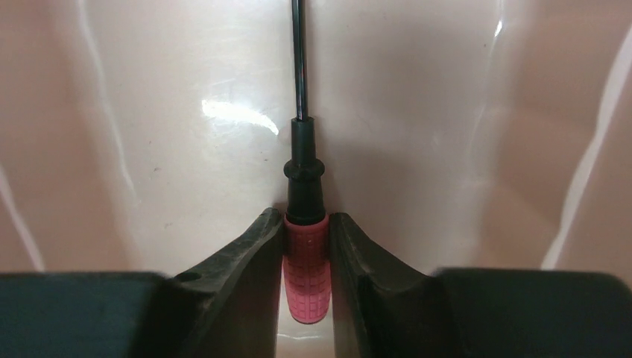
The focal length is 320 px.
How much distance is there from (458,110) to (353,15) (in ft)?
0.168

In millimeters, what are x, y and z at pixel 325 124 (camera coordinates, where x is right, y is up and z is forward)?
(5, 21, 126)

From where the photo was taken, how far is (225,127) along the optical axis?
5.13 inches

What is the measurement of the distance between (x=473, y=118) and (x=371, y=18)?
0.172ft

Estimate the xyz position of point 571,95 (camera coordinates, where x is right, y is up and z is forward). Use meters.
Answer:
(0.079, 0.025, 0.097)

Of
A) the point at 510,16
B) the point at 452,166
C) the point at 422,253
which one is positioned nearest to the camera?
the point at 510,16

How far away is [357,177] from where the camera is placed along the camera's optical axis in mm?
135

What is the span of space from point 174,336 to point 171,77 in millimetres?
107

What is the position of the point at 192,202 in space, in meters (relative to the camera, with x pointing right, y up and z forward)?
(-0.054, -0.011, 0.146)

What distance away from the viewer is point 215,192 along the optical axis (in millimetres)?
143

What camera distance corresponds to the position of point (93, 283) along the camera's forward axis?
3.3 cm

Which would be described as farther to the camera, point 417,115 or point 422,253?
point 422,253

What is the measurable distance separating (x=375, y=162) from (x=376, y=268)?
5.9 cm

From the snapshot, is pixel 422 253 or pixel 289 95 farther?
pixel 422 253

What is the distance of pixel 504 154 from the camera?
0.119 metres

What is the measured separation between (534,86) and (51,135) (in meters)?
0.171

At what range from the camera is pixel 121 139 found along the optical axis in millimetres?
132

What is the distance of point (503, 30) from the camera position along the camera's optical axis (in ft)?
0.351

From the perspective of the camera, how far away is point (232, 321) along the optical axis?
0.057 meters

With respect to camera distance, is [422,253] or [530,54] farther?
[422,253]

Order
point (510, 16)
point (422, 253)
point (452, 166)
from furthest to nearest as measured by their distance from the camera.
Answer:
1. point (422, 253)
2. point (452, 166)
3. point (510, 16)

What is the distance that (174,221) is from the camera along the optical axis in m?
0.150

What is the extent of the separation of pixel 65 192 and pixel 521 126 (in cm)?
17.2
